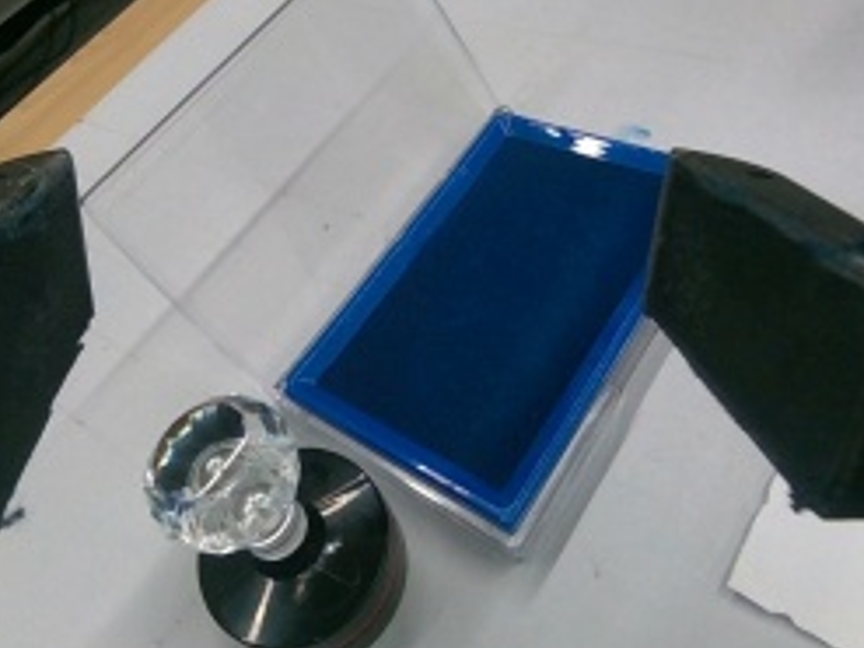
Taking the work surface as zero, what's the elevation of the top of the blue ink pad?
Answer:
1.6 centimeters
